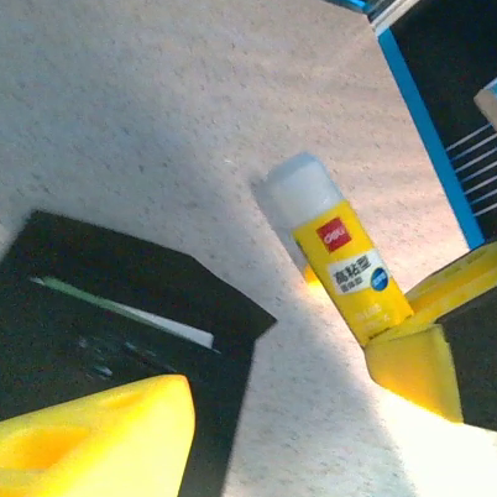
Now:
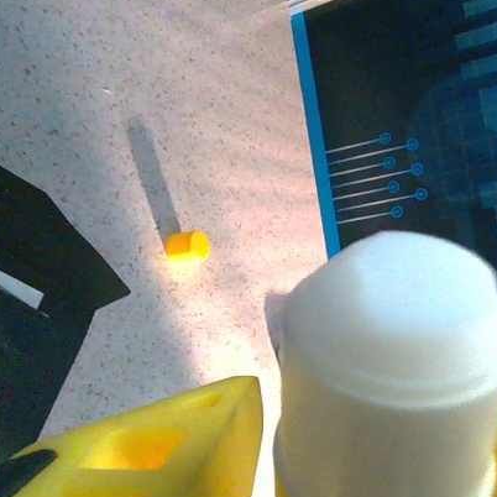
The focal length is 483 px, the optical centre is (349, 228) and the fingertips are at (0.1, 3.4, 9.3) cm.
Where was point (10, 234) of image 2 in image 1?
[178, 293]
